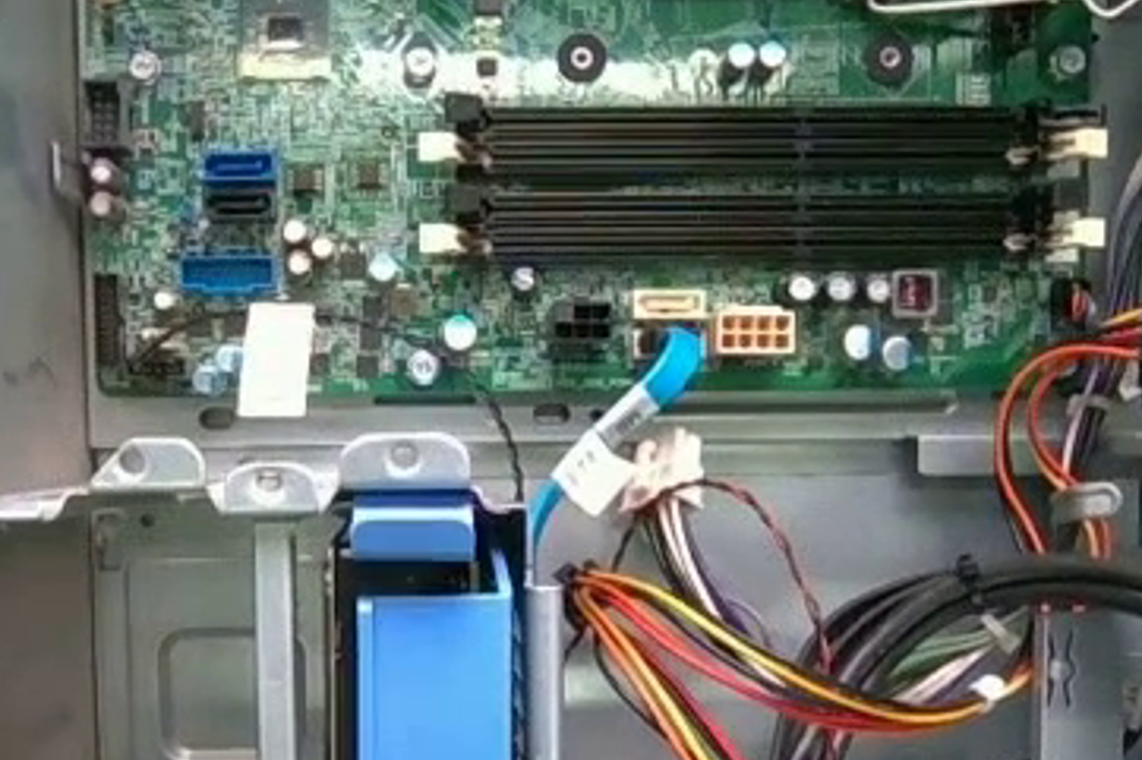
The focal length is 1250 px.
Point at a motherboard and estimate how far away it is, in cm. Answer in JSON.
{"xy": [490, 64], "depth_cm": 30.1}
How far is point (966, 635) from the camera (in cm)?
30.3
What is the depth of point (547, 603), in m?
0.18
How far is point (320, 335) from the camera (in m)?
0.31
